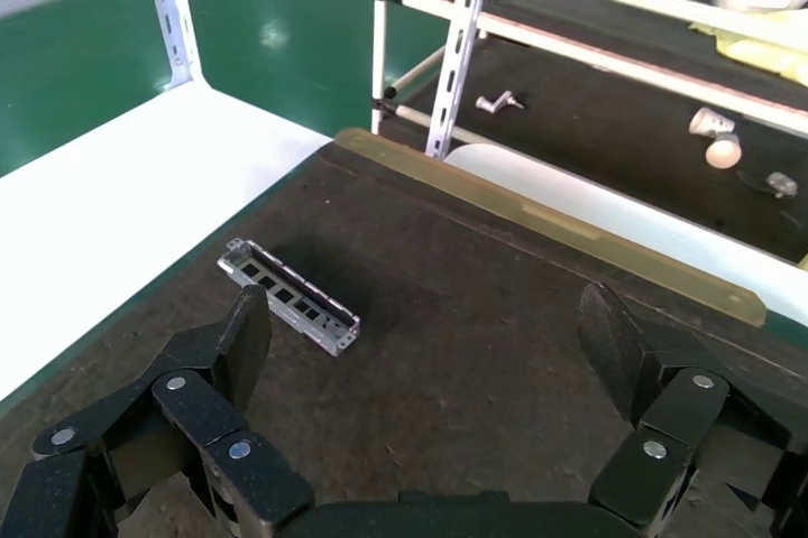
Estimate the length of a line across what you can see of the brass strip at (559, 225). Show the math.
Actual size ≈ 43.9 cm
Edge pixels: (342, 131), (765, 315)
Size in pixels = √((765 − 342)² + (315 − 131)²) = 461 px
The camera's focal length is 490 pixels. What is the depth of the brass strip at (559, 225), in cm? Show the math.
Depth = focal length × actual size / size in pixels = 490 × 43.9 / 461 = 46.7 cm
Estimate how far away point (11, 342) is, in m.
0.39
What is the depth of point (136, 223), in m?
0.48
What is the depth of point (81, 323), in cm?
40.5
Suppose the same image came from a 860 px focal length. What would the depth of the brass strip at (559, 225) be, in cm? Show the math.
Depth = focal length × actual size / size in pixels = 860 × 43.9 / 461 = 81.9 cm
